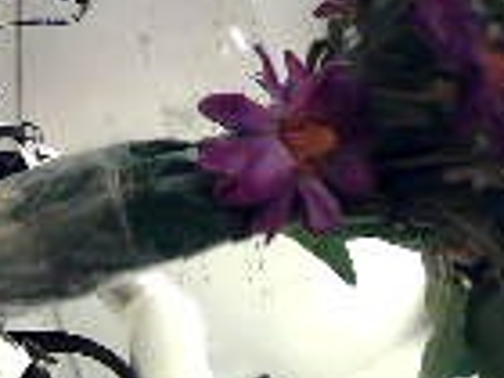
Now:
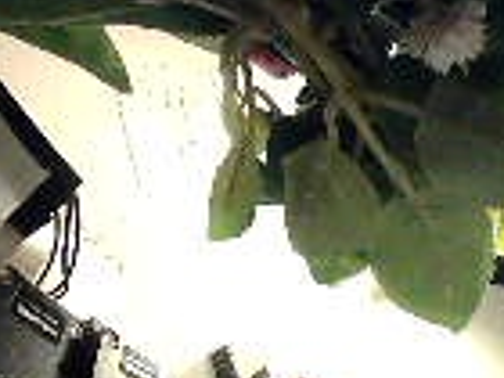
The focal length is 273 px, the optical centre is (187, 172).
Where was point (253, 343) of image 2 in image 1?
[291, 373]
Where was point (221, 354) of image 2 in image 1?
out of view
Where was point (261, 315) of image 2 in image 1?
[305, 344]
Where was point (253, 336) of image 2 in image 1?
[296, 366]
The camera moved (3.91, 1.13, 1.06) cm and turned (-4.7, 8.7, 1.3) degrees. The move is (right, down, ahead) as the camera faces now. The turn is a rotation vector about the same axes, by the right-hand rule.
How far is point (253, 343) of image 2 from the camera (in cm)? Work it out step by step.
Same point in image 1: (291, 373)
Lens distortion: too large to triangulate
Depth ≈ 125.0 cm
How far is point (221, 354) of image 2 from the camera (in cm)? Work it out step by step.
Same point in image 1: out of view, so can't triangulate
Depth ≈ 112.0 cm
